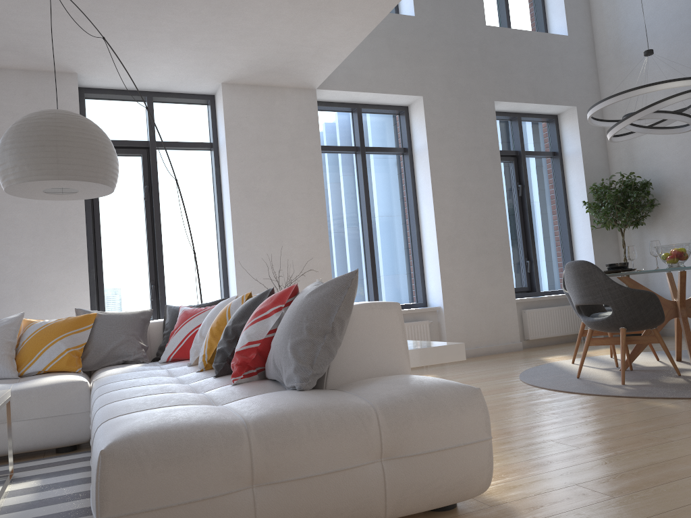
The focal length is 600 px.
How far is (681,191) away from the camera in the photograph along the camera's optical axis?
273 inches

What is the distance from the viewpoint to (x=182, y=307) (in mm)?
4419

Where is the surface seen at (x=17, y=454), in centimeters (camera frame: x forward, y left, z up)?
(359, 197, -117)

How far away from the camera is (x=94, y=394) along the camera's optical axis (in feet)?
9.75

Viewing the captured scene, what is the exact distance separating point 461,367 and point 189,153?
3511 millimetres

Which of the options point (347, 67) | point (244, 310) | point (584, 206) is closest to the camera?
point (244, 310)

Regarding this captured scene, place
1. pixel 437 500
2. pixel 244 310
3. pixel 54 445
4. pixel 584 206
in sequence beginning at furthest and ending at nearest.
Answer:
pixel 584 206 > pixel 54 445 > pixel 244 310 > pixel 437 500

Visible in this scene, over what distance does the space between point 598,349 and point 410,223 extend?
2.48 m

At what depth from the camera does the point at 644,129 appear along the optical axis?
4.95 metres

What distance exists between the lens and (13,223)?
200 inches

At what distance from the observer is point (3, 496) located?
2.62 m

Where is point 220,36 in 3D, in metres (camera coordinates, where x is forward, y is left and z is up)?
(4.93, 1.03, 1.83)

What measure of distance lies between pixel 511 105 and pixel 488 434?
20.3ft

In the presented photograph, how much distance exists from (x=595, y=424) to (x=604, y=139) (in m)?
5.79

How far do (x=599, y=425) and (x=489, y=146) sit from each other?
15.3ft

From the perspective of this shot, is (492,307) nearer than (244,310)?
No

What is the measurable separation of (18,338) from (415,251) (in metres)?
4.29

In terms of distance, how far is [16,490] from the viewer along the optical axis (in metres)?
2.73

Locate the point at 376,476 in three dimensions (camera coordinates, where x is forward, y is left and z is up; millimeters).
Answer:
(1847, -95, -672)

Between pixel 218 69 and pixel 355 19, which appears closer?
pixel 355 19

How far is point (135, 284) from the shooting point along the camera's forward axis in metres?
5.85

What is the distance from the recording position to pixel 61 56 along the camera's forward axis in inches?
198
